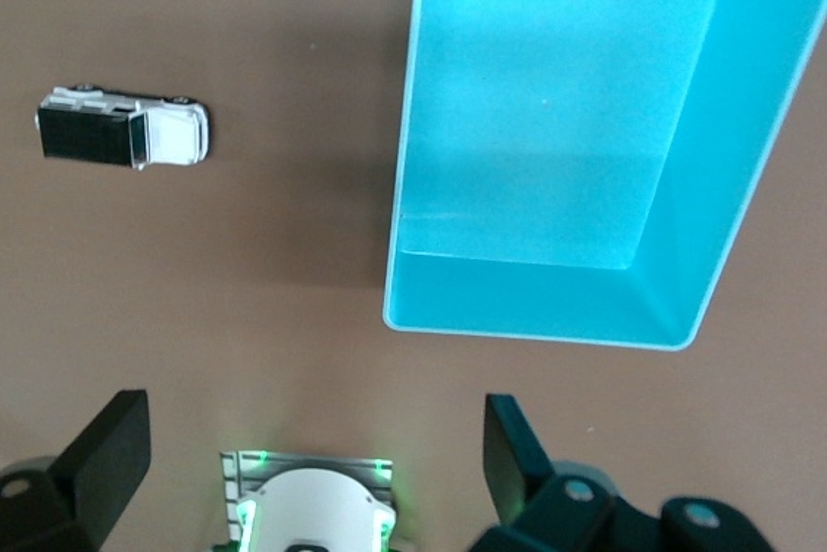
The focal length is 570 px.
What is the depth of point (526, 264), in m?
0.524
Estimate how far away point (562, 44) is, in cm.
44.1
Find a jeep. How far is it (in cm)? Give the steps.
Position in the image: (122, 131)
Opposite edges: (36, 118), (209, 140)
Apparent size = √((209 - 36)² + (140 - 118)²) = 174 px
True size ≈ 13.0 cm
Depth = focal length × true size / apparent size = 570 × 13.0 / 174 = 42.6 cm
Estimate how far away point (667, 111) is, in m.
0.459
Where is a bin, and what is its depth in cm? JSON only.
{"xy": [531, 318], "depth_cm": 45.5}
